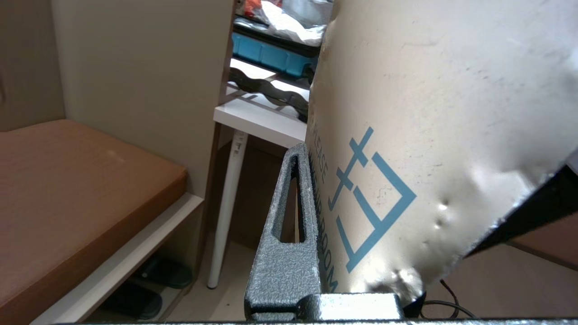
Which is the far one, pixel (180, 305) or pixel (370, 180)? pixel (180, 305)
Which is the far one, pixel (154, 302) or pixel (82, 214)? pixel (154, 302)
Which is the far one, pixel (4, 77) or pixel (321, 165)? pixel (4, 77)
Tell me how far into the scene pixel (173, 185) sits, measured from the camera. 30.3 in
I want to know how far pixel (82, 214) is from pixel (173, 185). 8.8 in
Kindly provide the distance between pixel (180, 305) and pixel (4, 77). 31.2 in
